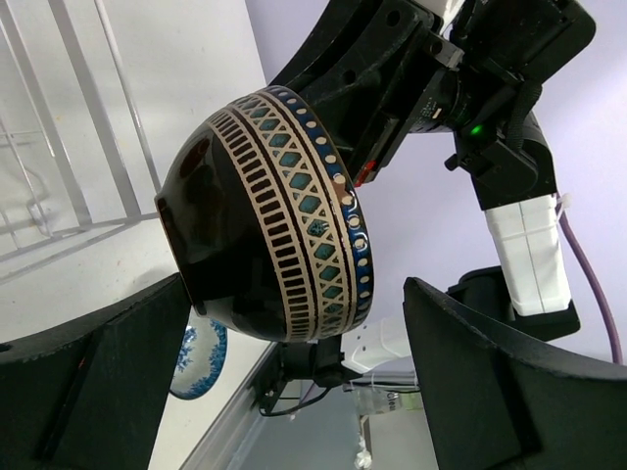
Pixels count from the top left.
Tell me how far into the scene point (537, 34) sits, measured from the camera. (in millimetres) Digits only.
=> 224
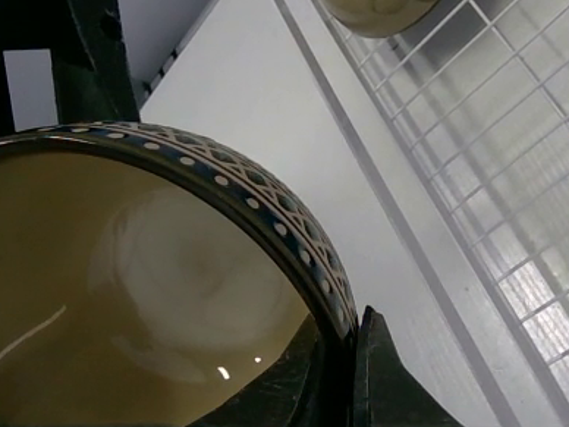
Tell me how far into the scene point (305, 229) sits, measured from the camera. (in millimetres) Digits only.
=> 133
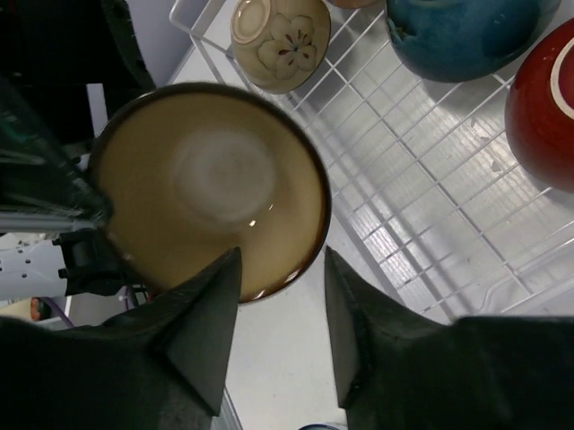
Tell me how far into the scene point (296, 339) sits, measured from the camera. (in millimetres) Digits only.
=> 414
